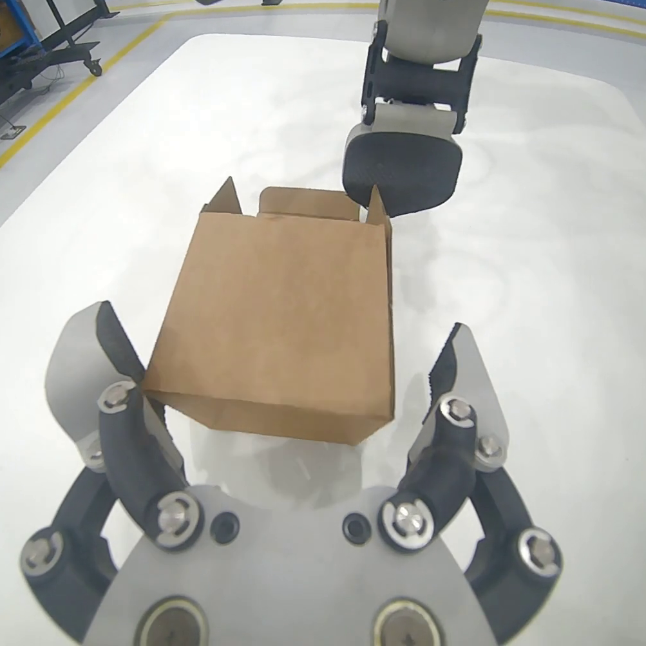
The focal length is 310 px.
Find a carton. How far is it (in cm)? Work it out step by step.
Location: (288, 256)
Edges: (171, 295), (391, 320)
Size in pixels = √((391 - 171)² + (320 - 295)²) = 221 px
True size ≈ 8.1 cm
Depth = focal length × true size / size in pixels = 310 × 8.1 / 221 = 11.4 cm
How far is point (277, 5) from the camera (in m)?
2.281
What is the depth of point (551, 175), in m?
0.266
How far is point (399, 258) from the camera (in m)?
0.223
